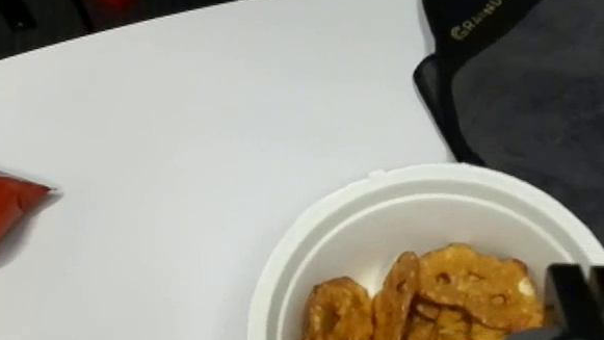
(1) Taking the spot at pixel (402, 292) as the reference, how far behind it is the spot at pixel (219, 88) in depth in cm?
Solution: 12.4 cm
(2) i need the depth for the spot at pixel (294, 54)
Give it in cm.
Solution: 45.8 cm
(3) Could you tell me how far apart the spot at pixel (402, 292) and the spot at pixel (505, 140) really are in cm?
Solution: 12.4 cm
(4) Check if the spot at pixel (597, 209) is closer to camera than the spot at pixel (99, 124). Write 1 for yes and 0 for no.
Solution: 1
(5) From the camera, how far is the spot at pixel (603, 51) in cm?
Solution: 42.8 cm
